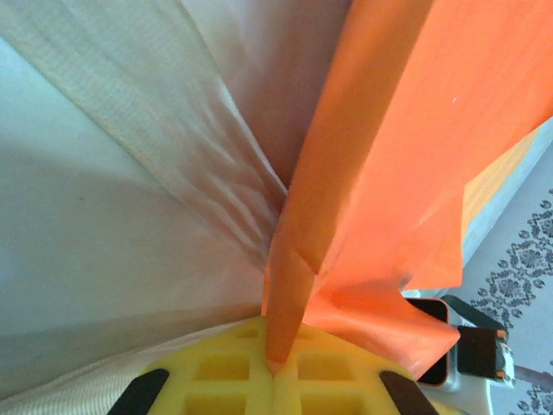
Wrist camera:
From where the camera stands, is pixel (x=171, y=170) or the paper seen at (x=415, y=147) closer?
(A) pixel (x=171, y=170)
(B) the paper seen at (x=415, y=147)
(A)

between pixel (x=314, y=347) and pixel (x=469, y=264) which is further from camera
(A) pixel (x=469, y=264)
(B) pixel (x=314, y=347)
(A)

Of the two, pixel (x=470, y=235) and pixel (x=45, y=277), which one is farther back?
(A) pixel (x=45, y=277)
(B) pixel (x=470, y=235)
(B)

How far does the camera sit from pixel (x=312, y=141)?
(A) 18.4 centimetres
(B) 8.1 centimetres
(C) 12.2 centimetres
(B)

